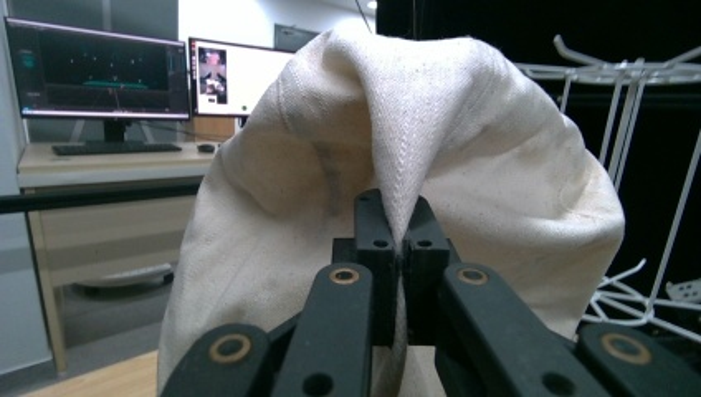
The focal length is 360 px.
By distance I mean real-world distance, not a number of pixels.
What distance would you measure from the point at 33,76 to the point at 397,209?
185.1 centimetres

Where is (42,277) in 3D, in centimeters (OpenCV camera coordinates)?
(-102.4, 26.5, 118.5)

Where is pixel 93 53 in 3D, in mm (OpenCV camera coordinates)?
(-1068, -602, 1483)

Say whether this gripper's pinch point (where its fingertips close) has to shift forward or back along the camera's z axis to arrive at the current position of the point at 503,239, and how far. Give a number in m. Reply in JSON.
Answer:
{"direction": "forward", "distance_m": 0.036}

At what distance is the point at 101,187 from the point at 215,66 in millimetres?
859

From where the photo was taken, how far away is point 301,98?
125 mm

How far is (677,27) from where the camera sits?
20.79 inches

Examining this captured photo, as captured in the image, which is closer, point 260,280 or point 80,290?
point 260,280

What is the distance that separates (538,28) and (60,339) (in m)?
1.696

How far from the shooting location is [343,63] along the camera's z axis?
11.9 cm

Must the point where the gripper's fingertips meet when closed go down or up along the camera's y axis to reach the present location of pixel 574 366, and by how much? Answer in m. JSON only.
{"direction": "down", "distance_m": 0.017}

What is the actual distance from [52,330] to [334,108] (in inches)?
62.13

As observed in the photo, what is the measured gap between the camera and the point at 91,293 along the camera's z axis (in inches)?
65.98

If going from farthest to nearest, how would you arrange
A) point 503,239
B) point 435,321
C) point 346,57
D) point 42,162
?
1. point 42,162
2. point 503,239
3. point 346,57
4. point 435,321

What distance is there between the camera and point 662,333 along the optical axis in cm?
43.6

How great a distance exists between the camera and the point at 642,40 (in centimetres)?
55.9

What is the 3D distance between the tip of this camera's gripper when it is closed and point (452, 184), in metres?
0.056

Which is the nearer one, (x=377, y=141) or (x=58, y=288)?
(x=377, y=141)

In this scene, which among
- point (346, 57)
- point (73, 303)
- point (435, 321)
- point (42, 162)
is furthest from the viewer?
point (73, 303)

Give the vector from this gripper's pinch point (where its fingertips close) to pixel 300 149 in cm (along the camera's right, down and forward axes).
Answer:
(-3.1, -2.7, 3.9)

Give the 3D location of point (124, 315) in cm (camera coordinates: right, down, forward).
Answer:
(-97.7, 51.2, 154.8)

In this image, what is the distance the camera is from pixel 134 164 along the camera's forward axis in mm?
1299

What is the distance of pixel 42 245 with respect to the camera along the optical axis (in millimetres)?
1169

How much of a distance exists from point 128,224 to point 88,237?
0.128 m

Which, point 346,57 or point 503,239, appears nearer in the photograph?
point 346,57

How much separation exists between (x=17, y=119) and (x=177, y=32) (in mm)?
951

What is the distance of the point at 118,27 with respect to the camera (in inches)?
67.98
